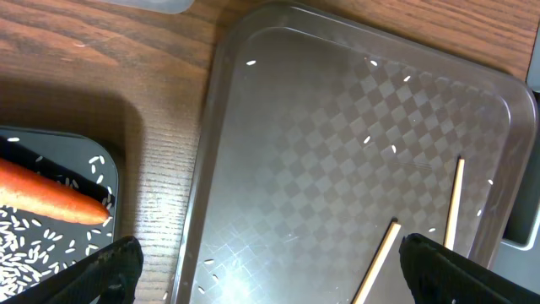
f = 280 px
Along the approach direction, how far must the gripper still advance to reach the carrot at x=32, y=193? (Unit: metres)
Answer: Approximately 0.068m
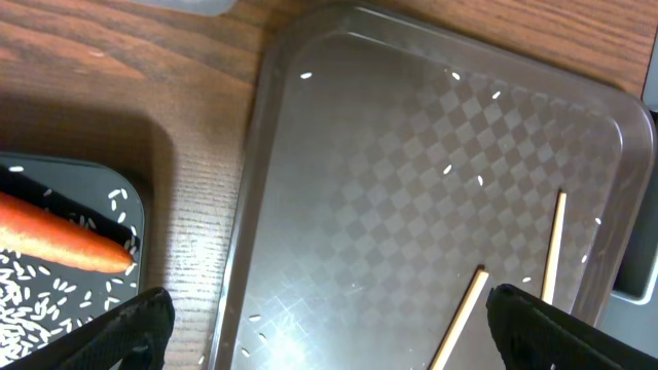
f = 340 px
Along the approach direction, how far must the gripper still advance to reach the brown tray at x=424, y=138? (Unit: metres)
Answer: Approximately 0.144m
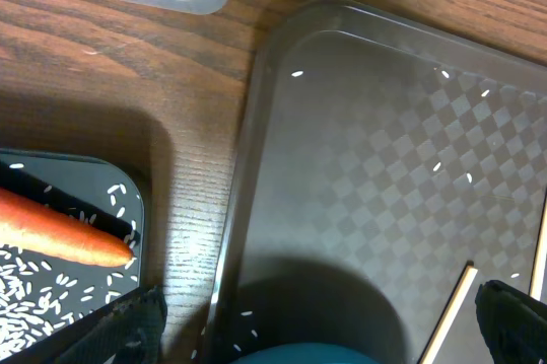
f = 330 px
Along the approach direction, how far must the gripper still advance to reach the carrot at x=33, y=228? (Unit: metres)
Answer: Approximately 0.070m
